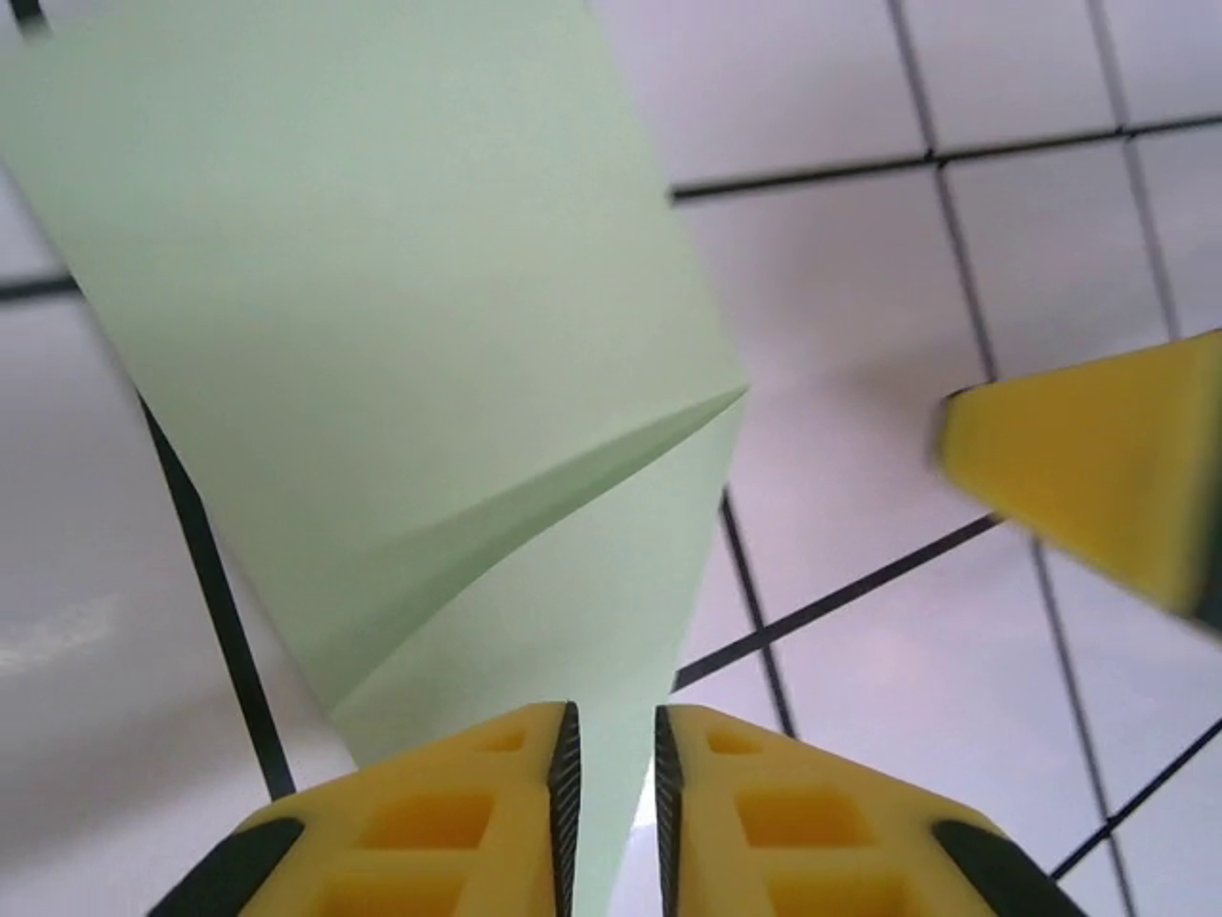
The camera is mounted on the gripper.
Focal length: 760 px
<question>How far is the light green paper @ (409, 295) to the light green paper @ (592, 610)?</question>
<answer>7.0 centimetres.</answer>
